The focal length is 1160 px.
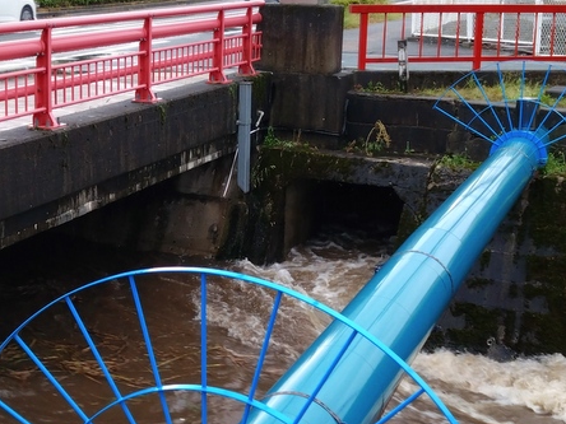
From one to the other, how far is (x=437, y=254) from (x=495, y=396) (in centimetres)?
400

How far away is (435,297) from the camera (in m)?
6.72

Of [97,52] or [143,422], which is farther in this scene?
[97,52]

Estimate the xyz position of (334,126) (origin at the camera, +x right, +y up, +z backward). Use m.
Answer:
(0.59, 0.99, -13.78)

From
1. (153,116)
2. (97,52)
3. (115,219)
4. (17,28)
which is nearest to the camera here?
(17,28)

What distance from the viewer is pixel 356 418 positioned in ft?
15.8

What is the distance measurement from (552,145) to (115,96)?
466 centimetres

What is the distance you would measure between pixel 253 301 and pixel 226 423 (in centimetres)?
372

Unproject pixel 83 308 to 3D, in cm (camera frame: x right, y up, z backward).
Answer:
(-200, -97, -1152)

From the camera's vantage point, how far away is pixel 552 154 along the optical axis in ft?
41.2

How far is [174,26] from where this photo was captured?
37.9ft

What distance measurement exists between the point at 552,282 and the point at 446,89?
3108mm

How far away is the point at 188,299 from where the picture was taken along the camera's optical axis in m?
12.3

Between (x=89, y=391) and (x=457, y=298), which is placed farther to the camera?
(x=457, y=298)

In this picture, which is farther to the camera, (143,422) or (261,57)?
(261,57)

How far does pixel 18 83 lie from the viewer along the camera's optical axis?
1292 centimetres

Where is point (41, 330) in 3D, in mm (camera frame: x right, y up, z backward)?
(-2289, -1120, -10821)

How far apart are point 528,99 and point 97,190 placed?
17.4 ft

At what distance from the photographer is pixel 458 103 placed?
522 inches

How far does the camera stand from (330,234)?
1547 centimetres

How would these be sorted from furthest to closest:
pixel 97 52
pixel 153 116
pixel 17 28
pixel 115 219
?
pixel 97 52 → pixel 115 219 → pixel 153 116 → pixel 17 28

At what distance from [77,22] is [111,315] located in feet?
10.2

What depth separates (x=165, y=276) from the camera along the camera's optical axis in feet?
42.9
